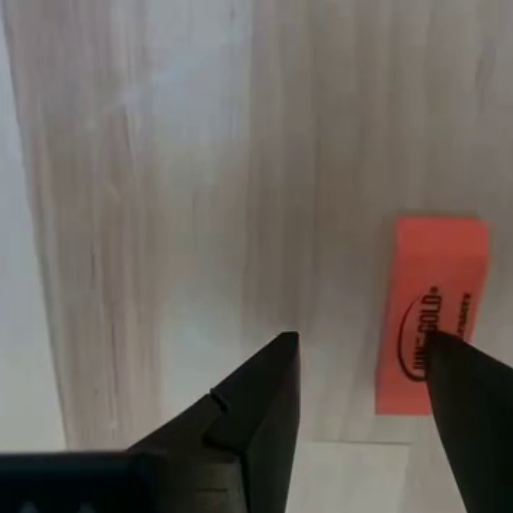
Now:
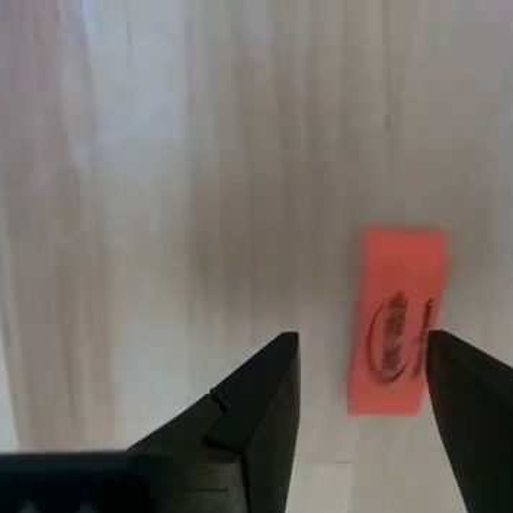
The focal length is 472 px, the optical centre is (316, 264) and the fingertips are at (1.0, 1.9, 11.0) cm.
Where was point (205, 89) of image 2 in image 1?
[271, 23]
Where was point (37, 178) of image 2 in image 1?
[83, 122]
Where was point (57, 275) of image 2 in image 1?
[102, 237]
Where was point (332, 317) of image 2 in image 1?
[366, 310]
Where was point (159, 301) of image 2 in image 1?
[205, 274]
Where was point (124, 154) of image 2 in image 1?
[176, 98]
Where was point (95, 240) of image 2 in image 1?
[142, 199]
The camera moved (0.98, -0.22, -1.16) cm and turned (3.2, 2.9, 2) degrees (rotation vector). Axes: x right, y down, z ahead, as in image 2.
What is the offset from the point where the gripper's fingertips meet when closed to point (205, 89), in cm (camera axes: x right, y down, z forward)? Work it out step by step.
Match in image 1: (271, 23)
Lens distortion: small
With the camera's turn undone = (271, 23) rotated by (-3.2, -2.9, -2) degrees = (240, 56)
Shift in x = 240 - 205 = 35 px
Pixels from centre = 240 - 316 = -76 px
Depth = (focal length * move right - pixels from centre * move ahead) / shift = (472 * 0.98 - (-76) * (-1.16)) / 35 = (462.56 - 88.16) / 35 = 374.4 / 35 = 10.7 cm
Right of the camera = (x - centre x) * depth / focal length = (205 - 316) * 10.7 / 472 = -2.5 cm
Down from the camera = (y - centre y) * depth / focal length = (89 - 264) * 10.7 / 472 = -4.0 cm
From the fingertips = (right, down, depth) - fingertips = (-2.5, -4.0, 10.7) - (1.0, 1.9, 11.0) = (-3.5, -5.9, -0.3) cm
Between the fingers? no
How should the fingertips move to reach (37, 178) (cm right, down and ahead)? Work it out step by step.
Match in image 1: (83, 122)
Lens distortion: small
With the camera's turn undone = (83, 122) rotated by (-3.2, -2.9, -2) degrees = (52, 156)
Shift in y = 156 - 178 = -22 px
Pixels from centre = 156 - 264 = -108 px
Depth = (focal length * move down - pixels from centre * move ahead) / shift = (472 * (-0.22) - (-108) * (-1.16)) / (-22) = (-103.84 - 125.28) / (-22) = -229.12 / (-22) = 10.4 cm
Right of the camera = (x - centre x) * depth / focal length = (37 - 316) * 10.4 / 472 = -6.1 cm
Down from the camera = (y - centre y) * depth / focal length = (178 - 264) * 10.4 / 472 = -1.9 cm
From the fingertips = (right, down, depth) - fingertips = (-6.1, -1.9, 10.4) - (1.0, 1.9, 11.0) = (-7.1, -3.8, -0.6) cm
Between the fingers? no
